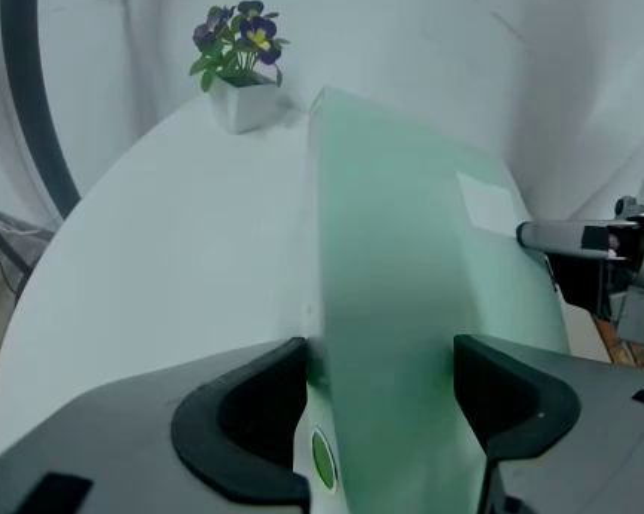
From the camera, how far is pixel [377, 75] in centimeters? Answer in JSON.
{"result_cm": 29.4}
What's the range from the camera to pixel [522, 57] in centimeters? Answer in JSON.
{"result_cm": 20.2}
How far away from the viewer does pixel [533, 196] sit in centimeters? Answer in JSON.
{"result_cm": 42.6}
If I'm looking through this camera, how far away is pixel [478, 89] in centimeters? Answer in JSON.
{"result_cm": 27.7}
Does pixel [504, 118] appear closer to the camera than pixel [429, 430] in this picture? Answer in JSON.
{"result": false}
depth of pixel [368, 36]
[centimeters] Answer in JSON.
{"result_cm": 24.6}
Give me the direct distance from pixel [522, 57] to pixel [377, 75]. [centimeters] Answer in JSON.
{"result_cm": 28.6}
